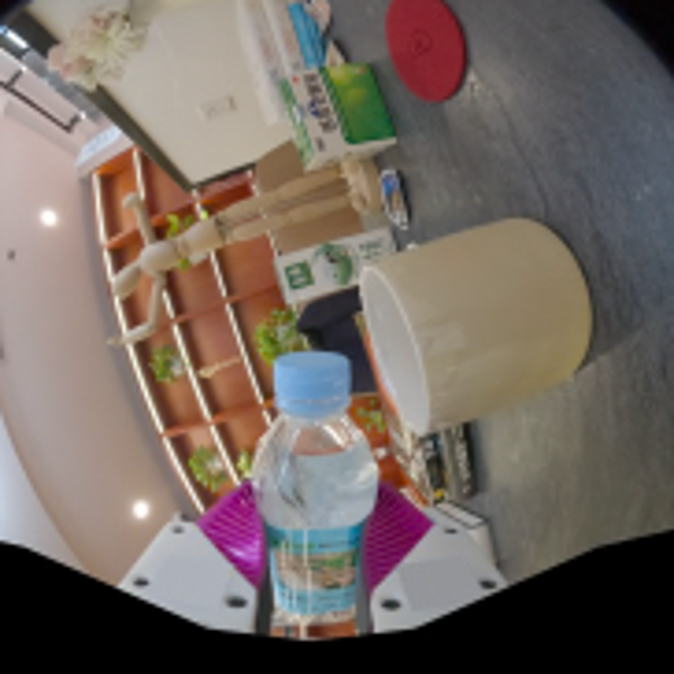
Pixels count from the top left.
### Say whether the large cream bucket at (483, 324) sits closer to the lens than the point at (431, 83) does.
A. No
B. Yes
B

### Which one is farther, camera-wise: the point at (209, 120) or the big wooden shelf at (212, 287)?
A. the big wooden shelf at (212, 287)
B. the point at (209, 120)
A

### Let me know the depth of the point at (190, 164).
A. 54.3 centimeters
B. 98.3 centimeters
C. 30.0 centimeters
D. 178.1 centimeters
B

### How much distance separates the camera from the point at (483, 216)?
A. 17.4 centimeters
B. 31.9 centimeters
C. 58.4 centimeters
A

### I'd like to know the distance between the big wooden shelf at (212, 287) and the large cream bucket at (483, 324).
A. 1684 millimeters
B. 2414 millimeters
B

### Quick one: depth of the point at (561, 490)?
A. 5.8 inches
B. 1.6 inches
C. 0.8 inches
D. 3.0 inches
A

